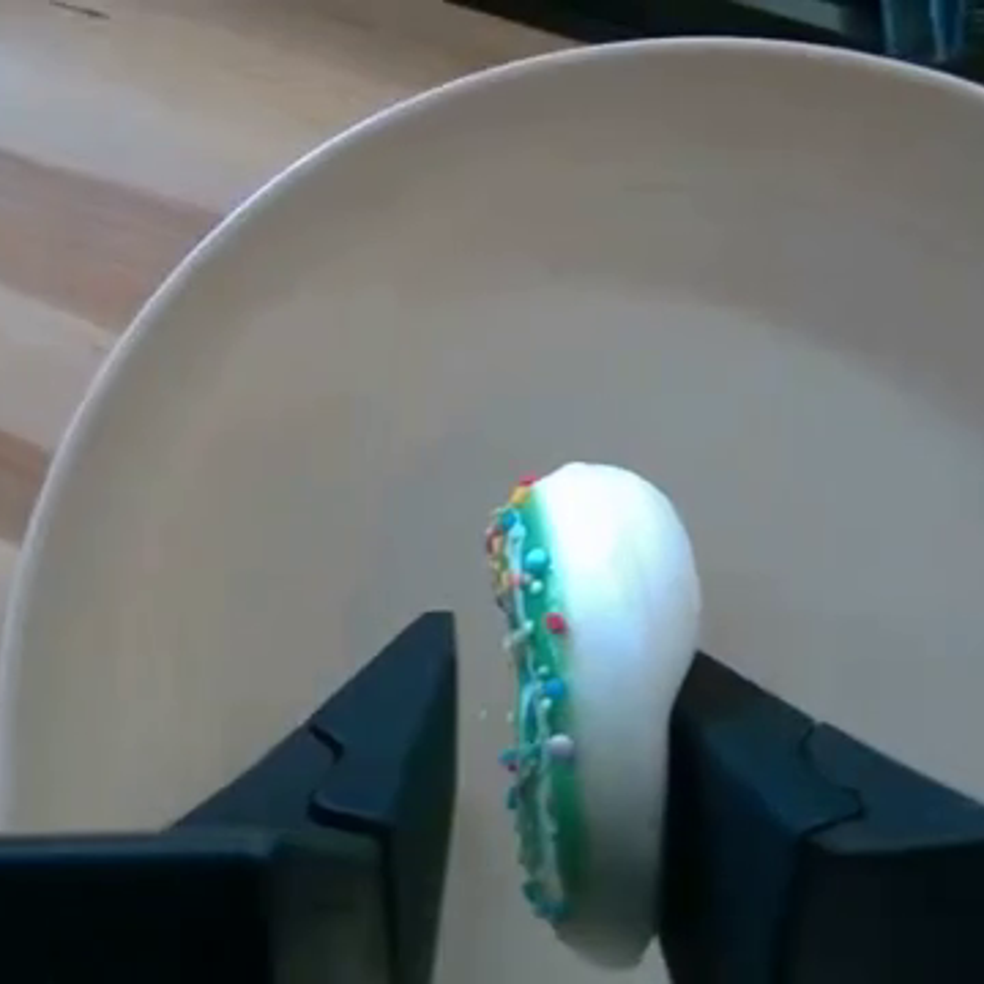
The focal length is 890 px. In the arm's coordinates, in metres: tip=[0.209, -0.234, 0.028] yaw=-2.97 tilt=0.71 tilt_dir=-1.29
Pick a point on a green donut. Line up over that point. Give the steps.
Green donut: at (586, 687)
Where the gripper would land: (544, 647)
Offset right in the image ~ 0.004 m
Offset up in the image ~ -0.009 m
Image right, in the arm's axes = (cos(yaw), sin(yaw)) = (cos(-2.97), sin(-2.97)) = (-0.985, -0.171)
Image up, in the arm's axes = (-sin(yaw), cos(yaw)) = (0.171, -0.985)
Move = offset right * image right + offset up * image up = 0.004 * (-0.985, -0.171) + (-0.009) * (0.171, -0.985) = (-0.005, 0.008) m
Target = tip + move = (0.209, -0.234) + (-0.005, 0.008) = (0.204, -0.226) m
Distance to move = sqrt((-0.005)**2 + 0.008**2) = 0.009 m
Lined up before moving (within 0.02 m)? 0.009 < 0.02, so yes
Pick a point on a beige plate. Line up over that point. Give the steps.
Beige plate: at (255, 359)
Where the gripper would land: (544, 647)
Offset right in the image ~ -0.047 m
Offset up in the image ~ 0.052 m
Image right, in the arm's axes = (cos(yaw), sin(yaw)) = (cos(-2.97), sin(-2.97)) = (-0.985, -0.171)
Image up, in the arm's axes = (-sin(yaw), cos(yaw)) = (0.171, -0.985)
Move = offset right * image right + offset up * image up = -0.047 * (-0.985, -0.171) + 0.052 * (0.171, -0.985) = (0.055, -0.043) m
Target = tip + move = (0.209, -0.234) + (0.055, -0.043) = (0.264, -0.277) m
Distance to move = sqrt(0.055**2 + (-0.043)**2) = 0.070 m
Lined up before moving (within 0.02 m)? 0.070 >= 0.02, so no
